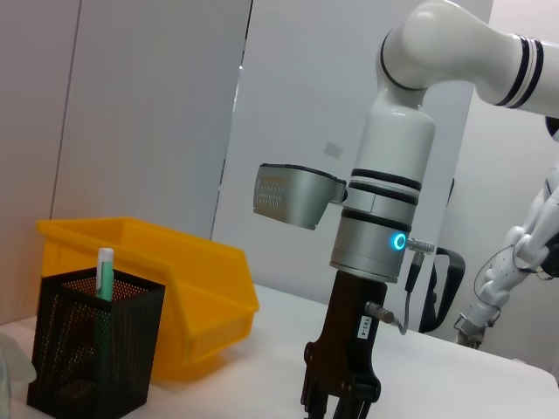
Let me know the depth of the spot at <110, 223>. Maybe 26.4 in.
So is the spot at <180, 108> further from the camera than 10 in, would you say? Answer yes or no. yes
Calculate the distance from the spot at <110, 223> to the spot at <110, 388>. About 11.2 in, straight-line.
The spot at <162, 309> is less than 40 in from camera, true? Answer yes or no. yes
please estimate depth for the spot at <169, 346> The spot at <169, 346> sits about 20.2 in away.
